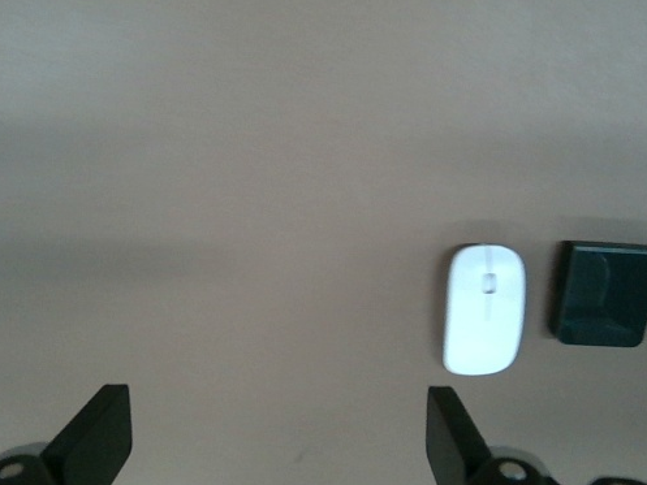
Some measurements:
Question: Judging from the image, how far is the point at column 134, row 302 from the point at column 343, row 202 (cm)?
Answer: 18.8 cm

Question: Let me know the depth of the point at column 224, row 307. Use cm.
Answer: 41.1 cm

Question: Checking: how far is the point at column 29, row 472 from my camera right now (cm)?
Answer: 10.4 cm

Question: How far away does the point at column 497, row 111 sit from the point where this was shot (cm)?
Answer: 37.1 cm

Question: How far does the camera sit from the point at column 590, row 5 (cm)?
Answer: 35.1 cm

